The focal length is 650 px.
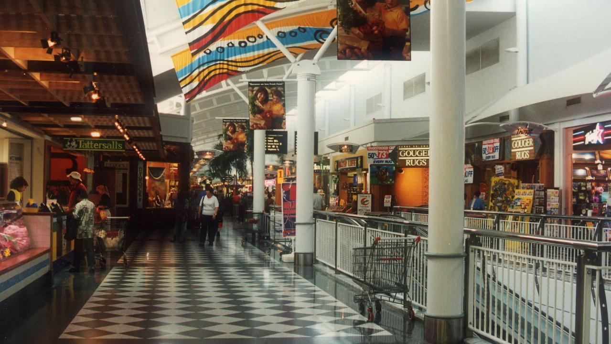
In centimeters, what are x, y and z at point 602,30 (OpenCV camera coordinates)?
(700, -334, 1520)

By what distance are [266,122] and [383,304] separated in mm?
9247

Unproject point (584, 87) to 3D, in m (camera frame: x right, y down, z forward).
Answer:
(5.82, -1.76, 13.45)

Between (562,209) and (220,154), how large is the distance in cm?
3203

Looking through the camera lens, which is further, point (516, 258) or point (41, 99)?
point (41, 99)

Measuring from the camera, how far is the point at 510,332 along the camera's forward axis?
29.6 feet

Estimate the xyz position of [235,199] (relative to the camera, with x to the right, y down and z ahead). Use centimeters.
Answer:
(-407, 159, 3741)

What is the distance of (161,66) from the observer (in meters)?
19.3

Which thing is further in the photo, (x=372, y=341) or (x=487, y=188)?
(x=487, y=188)

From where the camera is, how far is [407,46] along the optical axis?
9273 mm

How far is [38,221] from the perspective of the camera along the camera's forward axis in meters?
10.4

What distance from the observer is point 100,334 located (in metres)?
6.90

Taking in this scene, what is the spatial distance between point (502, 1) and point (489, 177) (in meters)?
5.68

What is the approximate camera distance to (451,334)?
262 inches

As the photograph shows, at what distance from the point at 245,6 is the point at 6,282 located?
18.4ft

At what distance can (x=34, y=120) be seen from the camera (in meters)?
14.3

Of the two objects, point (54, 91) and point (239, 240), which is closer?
point (54, 91)

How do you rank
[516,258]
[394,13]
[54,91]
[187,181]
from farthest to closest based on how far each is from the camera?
[187,181]
[54,91]
[394,13]
[516,258]

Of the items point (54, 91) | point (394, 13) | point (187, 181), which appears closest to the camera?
point (394, 13)

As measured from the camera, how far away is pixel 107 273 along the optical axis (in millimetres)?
12195

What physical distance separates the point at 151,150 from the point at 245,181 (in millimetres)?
34383

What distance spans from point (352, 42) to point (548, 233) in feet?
19.1

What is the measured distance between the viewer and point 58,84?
10.7 meters
